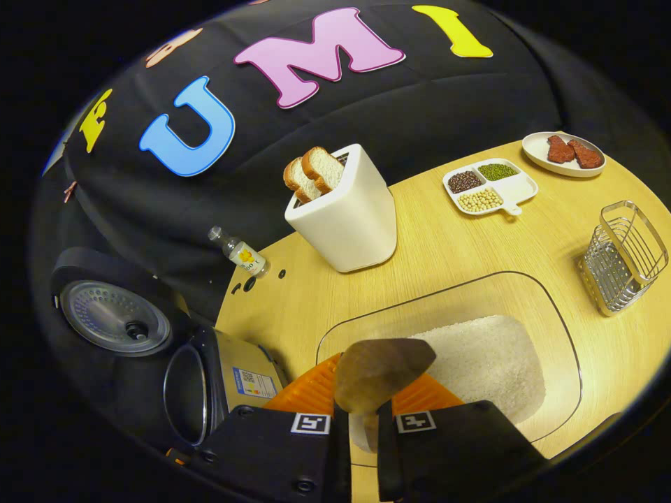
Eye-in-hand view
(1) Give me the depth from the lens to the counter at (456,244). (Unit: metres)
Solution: 0.322 metres.
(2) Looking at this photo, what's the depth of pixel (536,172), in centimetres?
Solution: 29.3 centimetres.
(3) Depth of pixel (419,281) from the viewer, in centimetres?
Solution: 32.2 centimetres.
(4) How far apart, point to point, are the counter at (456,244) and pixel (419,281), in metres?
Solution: 0.093 metres.
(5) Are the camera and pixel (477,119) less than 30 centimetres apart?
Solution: No.
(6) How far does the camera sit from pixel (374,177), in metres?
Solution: 0.408 metres.
